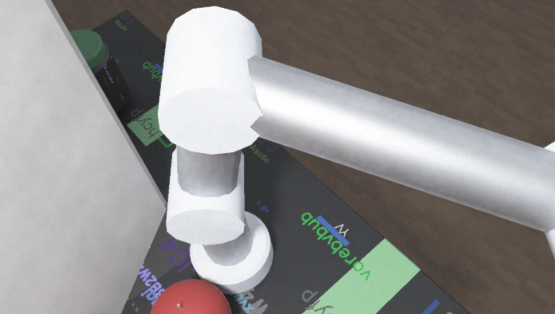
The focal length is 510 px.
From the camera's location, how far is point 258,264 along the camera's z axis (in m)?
0.518

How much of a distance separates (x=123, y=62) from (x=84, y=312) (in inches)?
16.17

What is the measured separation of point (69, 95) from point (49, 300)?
16.9 cm

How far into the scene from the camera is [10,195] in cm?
35.8

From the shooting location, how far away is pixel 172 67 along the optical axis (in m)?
0.308

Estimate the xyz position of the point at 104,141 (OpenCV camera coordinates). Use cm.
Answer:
(-15.6, -1.4, 46.0)

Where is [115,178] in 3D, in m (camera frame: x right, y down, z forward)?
(-0.155, 0.021, 0.486)

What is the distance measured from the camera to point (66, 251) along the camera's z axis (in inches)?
16.95

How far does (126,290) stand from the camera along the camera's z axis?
543mm

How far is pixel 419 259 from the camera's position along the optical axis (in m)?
1.500

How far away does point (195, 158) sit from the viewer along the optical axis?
365 mm

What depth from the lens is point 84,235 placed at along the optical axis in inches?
17.82

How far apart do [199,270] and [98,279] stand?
0.098 meters

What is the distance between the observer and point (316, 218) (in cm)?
57.9

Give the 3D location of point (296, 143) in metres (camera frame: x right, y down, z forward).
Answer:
(0.012, -0.009, 0.317)
